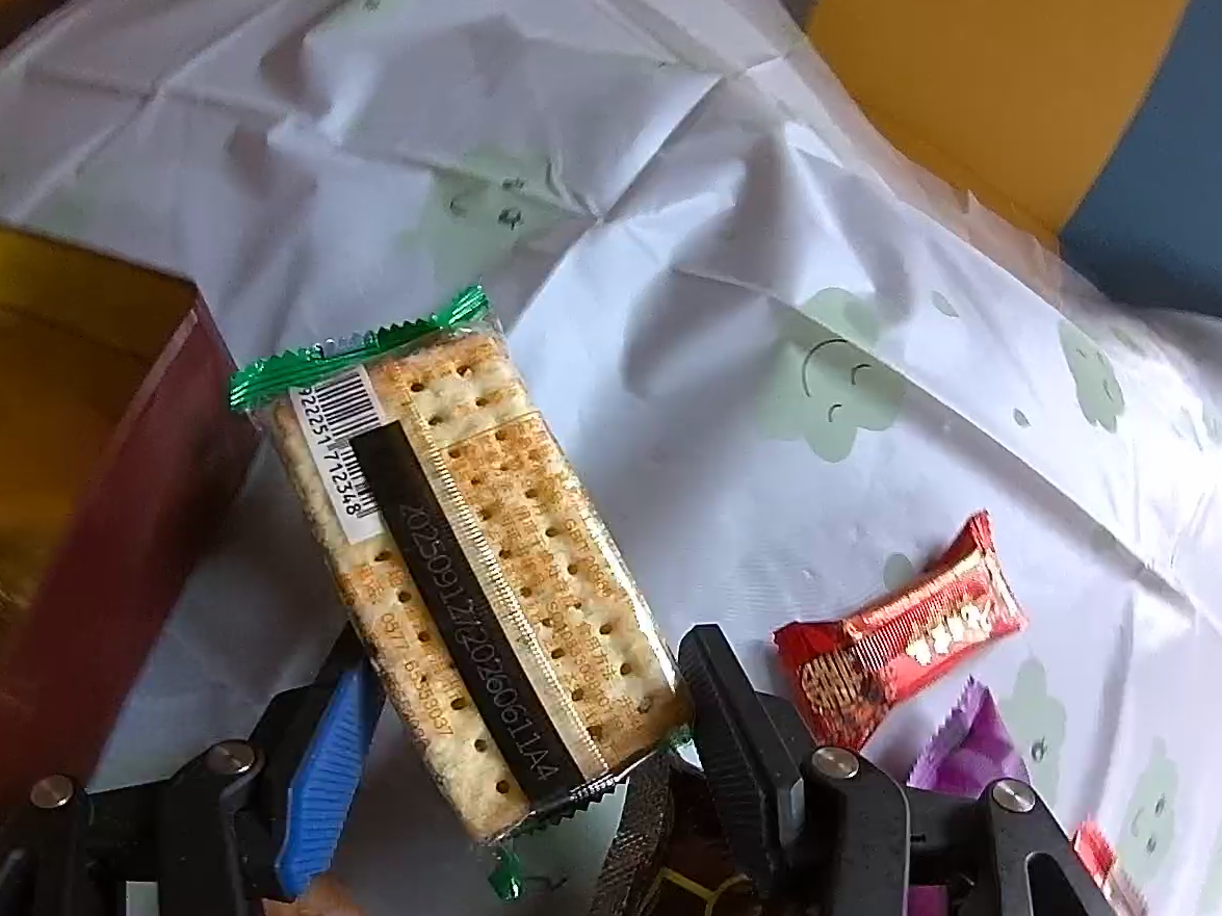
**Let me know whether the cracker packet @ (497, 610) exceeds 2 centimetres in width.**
Yes.

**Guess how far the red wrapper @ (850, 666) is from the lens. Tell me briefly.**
Roughly 12.9 centimetres from the viewpoint.

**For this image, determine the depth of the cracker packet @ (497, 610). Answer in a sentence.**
I'd say 10.2 centimetres.

